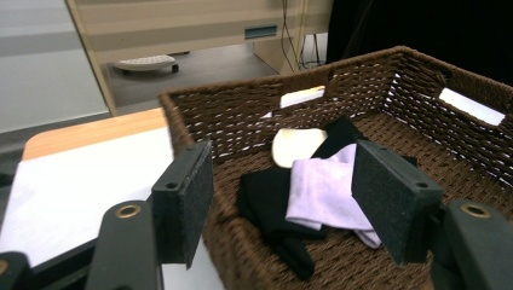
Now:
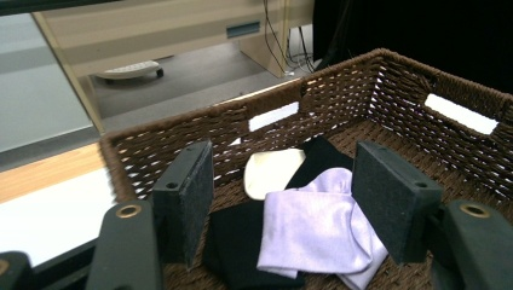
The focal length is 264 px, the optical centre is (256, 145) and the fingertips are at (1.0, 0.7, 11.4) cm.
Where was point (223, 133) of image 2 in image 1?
[258, 105]
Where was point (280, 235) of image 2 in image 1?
[306, 194]
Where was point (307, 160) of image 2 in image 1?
[330, 137]
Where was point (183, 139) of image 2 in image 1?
[224, 105]
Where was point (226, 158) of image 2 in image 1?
[258, 129]
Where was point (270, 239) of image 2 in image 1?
[297, 197]
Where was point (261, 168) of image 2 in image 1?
[288, 142]
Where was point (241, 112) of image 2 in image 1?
[276, 87]
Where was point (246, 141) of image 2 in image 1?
[276, 116]
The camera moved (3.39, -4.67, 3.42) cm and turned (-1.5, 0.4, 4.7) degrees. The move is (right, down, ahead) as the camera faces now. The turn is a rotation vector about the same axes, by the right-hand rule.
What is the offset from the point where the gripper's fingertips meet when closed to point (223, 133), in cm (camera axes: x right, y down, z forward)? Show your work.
In image 1: (258, 105)
Lens distortion: small
Without the rotation = (258, 105) rotated by (1.5, -0.4, -4.7) degrees = (253, 98)
Shift in y = 98 - 133 = -35 px
Pixels from centre = 98 - 145 = -47 px
Depth = (focal length × move down - pixels from centre × move ahead) / shift = (264 × (-4.67) - (-47) × 3.42) / (-35) = (-1232.88 - (-160.74)) / (-35) = -1072.14 / (-35) = 30.6 cm
Right of the camera = (x - centre x) × depth / focal length = (223 - 256) × 30.6 / 264 = -3.8 cm
Down from the camera = (y - centre y) × depth / focal length = (133 - 145) × 30.6 / 264 = -1.4 cm
Offset = (right, down, depth) - fingertips = (-3.8, -1.4, 30.6) - (1.0, 0.7, 11.4) = (-4.8, -2.1, 19.2) cm
Would closing now pinch that exact spot? no
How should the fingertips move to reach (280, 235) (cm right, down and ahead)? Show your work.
In image 1: (306, 194)
Lens distortion: small
Without the rotation = (306, 194) rotated by (1.5, -0.4, -4.7) degrees = (307, 183)
Shift in y = 183 - 235 = -52 px
Pixels from centre = 183 - 145 = 38 px
Depth = (focal length × move down - pixels from centre × move ahead) / shift = (264 × (-4.67) - 38 × 3.42) / (-52) = (-1232.88 - 129.96) / (-52) = -1362.84 / (-52) = 26.2 cm
Right of the camera ≈ 2.3 cm
Down from the camera ≈ 9.1 cm
Offset = (right, down, depth) - fingertips = (2.3, 9.1, 26.2) - (1.0, 0.7, 11.4) = (1.3, 8.4, 14.8) cm
Would closing now pinch that exact spot? no
